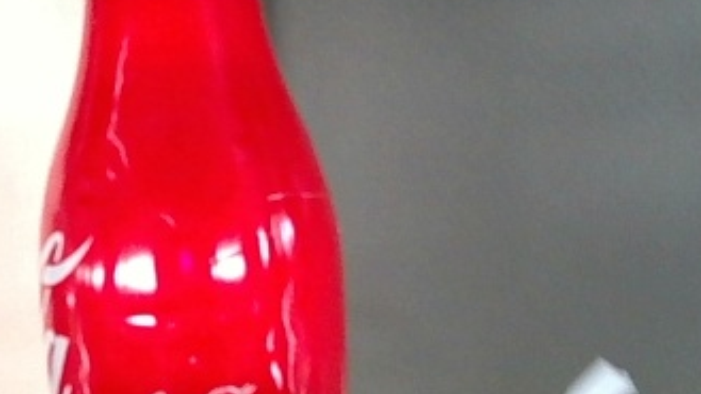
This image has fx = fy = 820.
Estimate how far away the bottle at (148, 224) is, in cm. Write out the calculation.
Physical size ≈ 4.3 cm
Edge pixels: (43, 230), (334, 215)
Apparent size = √((334 - 43)² + (230 - 215)²) = 291 px
Distance from the camera = focal length · physical size / apparent size = 820 · 4.3 / 291 = 12.1 cm
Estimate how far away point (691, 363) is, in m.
0.349
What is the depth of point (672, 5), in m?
0.316
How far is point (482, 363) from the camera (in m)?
0.349
